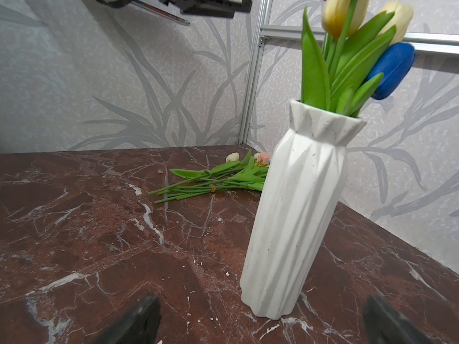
Which gripper side, left or right, should face the white ribbed vase for a sideways push, as the camera sees it?
Right
Facing the same way as the lens, would the white ribbed vase be off to your left or right?
Right
